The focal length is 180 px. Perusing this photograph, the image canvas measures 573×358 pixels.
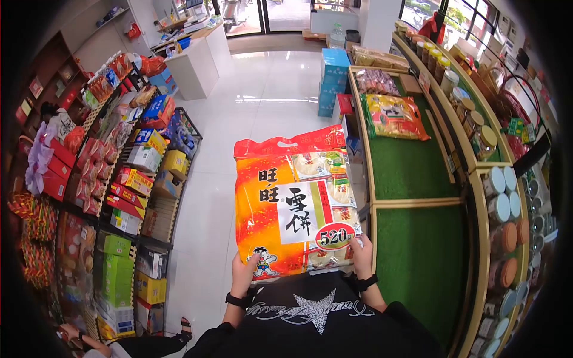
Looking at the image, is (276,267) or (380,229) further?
(380,229)

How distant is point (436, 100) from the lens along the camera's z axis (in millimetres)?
593

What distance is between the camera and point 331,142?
1.800 ft

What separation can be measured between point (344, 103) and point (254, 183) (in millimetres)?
1308

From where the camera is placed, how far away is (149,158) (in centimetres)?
110.7

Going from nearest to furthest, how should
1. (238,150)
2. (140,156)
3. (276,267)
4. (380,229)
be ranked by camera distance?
(276,267) → (238,150) → (380,229) → (140,156)

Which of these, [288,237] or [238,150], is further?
[238,150]

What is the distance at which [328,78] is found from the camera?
1.454 m

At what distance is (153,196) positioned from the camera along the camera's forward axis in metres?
1.568

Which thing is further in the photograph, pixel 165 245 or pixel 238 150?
pixel 165 245

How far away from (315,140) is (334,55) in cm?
140.3

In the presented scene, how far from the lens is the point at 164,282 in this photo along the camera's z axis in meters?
1.130

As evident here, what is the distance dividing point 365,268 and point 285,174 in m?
0.325

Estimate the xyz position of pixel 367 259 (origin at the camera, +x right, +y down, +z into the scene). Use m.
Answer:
(0.207, 0.210, 0.387)

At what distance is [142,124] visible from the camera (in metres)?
1.157

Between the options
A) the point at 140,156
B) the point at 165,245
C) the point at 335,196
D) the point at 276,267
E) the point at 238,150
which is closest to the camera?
the point at 276,267

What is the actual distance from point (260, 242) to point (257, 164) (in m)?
0.208

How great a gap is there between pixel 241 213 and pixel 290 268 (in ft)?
0.598

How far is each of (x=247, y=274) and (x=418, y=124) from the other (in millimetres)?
1254

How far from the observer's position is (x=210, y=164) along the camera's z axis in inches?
66.30

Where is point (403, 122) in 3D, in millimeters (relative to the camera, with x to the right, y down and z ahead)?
(755, -331, 947)

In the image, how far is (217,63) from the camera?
2179 millimetres

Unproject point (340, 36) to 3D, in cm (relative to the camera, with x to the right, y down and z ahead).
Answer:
(81.8, -204.2, 204.1)
